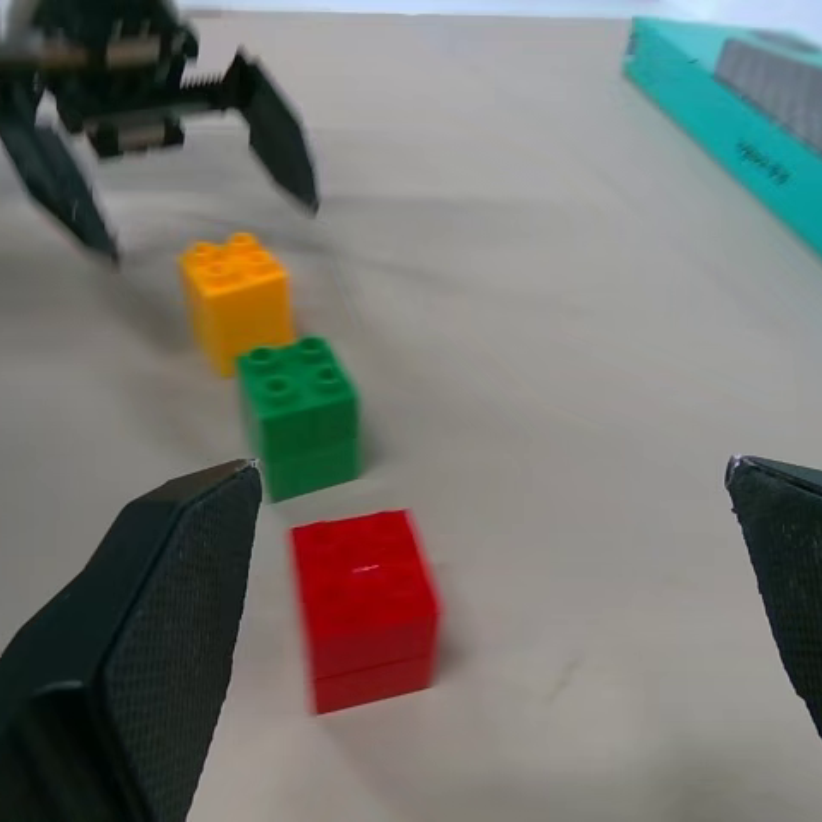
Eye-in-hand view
What size is the red cube near [367, 607] along its longest edge (cm)? No need to be exact. Answer: 5
What would you say the width of the red cube near [367, 607] is (cm)? No need to be exact. Answer: 3
What's the as-the-crow-flies distance from the red cube near [367, 607] to the green cube near [300, 413] (cm)? No need to be exact. Answer: 7
Hey, which is nearer the camera, the red cube near [367, 607] or the green cube near [300, 413]? Answer: red cube
